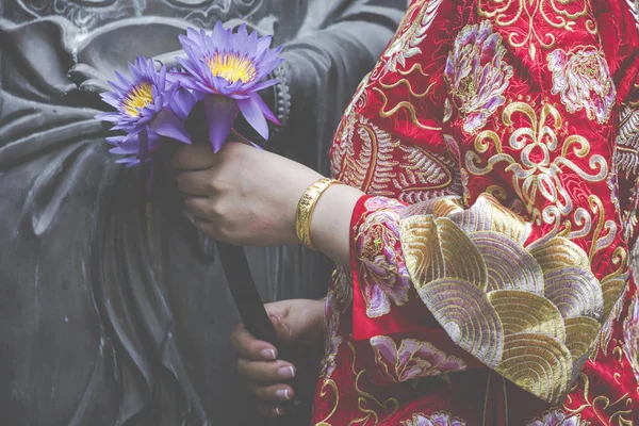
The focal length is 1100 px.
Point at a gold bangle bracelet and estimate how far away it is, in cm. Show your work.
Pixel: (309, 210)
Edges: (299, 240), (320, 179)
Apparent size = sqrt((320 - 299)^2 + (240 - 179)^2) = 65 px
True size ≈ 5.6 cm
Depth = focal length * true size / apparent size = 1100 * 5.6 / 65 = 94.8 cm
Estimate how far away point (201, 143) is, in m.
1.000
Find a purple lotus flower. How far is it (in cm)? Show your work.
Pixel: (229, 78)
Edges: (215, 26), (262, 136)
Apparent size = sqrt((262 - 215)^2 + (136 - 26)^2) = 120 px
True size ≈ 10.4 cm
Depth = focal length * true size / apparent size = 1100 * 10.4 / 120 = 95.3 cm
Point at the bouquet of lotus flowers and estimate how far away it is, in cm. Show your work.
Pixel: (169, 109)
Edges: (182, 35), (256, 336)
Apparent size = sqrt((256 - 182)^2 + (336 - 35)^2) = 310 px
True size ≈ 26.8 cm
Depth = focal length * true size / apparent size = 1100 * 26.8 / 310 = 95.1 cm
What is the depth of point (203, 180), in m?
1.004
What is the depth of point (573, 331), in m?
0.873
